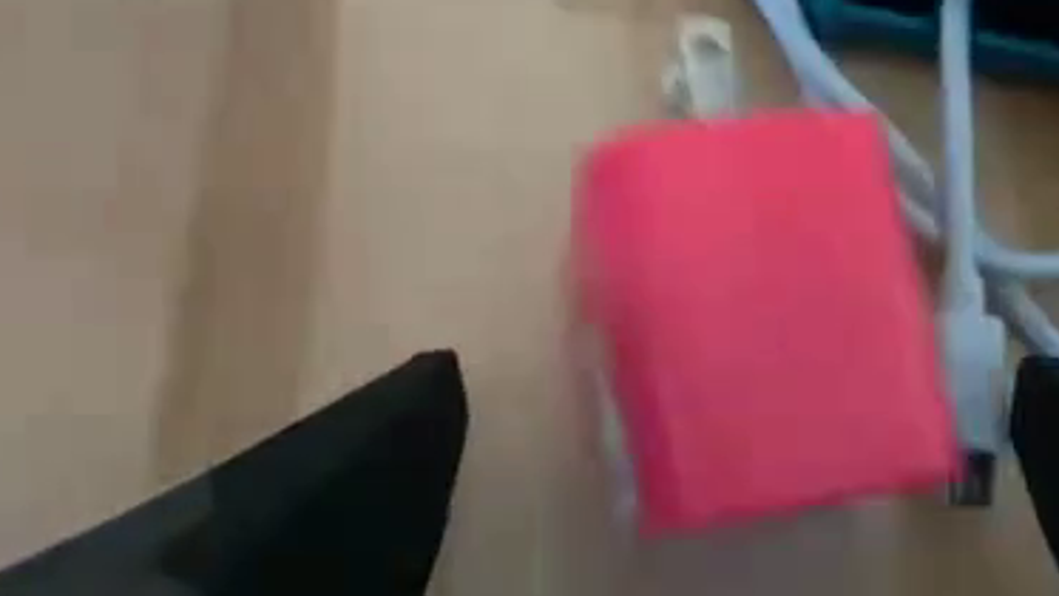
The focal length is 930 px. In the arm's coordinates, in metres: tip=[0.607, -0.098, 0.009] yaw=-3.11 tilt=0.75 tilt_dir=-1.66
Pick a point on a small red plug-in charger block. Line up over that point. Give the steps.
Small red plug-in charger block: pixel (765, 313)
Going straight down, the gripper lands at: (746, 398)
Offset right in the picture ≈ -0.002 m
Offset up in the picture ≈ 0.005 m
Picture right, in the arm's axes = (cos(yaw), sin(yaw)) = (cos(-3.11), sin(-3.11)) = (-1.000, -0.032)
Picture up, in the arm's axes = (-sin(yaw), cos(yaw)) = (0.032, -1.000)
Move = offset right × picture right + offset up × picture up = -0.002 × (-1.000, -0.032) + 0.005 × (0.032, -1.000) = (0.002, -0.005) m
Goal = tip + move = (0.607, -0.098) + (0.002, -0.005) = (0.609, -0.103) m
Distance to move = √(0.002² + (-0.005)²) = 0.005 m
Lined up to begin with (within 0.02 m)? 0.005 < 0.02, so yes
